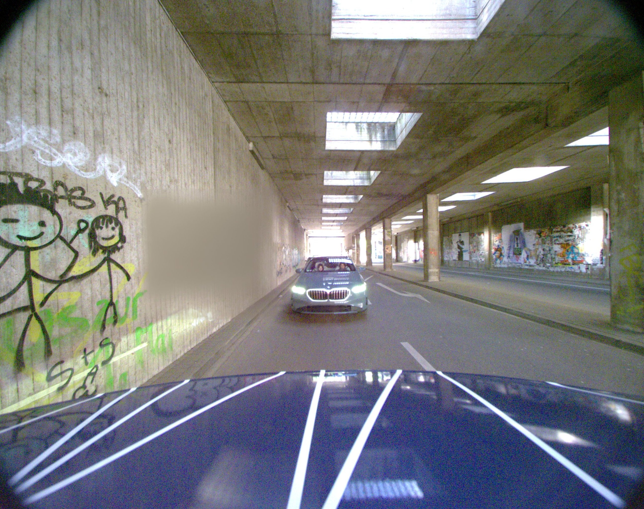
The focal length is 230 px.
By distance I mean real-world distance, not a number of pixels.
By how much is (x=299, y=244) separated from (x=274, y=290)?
12.9 meters

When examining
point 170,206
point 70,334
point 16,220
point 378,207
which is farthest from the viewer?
point 378,207

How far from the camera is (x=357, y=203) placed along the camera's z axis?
1476cm

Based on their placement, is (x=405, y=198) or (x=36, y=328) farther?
(x=405, y=198)

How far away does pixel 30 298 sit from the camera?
1.66 metres

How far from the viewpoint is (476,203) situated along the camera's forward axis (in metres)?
15.8

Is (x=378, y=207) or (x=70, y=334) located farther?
(x=378, y=207)

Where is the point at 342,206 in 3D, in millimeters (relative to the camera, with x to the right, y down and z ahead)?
(1314, -3427, 15269)

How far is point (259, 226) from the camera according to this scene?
26.0 ft

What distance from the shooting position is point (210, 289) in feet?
14.2

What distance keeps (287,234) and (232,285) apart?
940 centimetres

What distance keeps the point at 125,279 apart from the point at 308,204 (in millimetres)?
12856

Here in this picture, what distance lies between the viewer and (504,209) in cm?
1616

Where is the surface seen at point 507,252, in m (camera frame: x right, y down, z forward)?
(13.21, -0.32, 16.23)

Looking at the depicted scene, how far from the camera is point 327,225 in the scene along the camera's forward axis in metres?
26.1

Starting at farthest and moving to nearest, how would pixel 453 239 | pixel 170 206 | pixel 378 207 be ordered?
1. pixel 453 239
2. pixel 378 207
3. pixel 170 206

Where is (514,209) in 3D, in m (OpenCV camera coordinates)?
(13.09, -3.24, 15.46)

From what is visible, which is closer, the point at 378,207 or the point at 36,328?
the point at 36,328

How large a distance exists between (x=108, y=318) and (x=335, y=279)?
4.58 metres

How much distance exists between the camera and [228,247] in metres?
5.22

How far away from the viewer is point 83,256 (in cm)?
203

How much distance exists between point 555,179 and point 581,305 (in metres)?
7.35

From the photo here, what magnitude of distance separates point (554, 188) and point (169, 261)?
1796cm
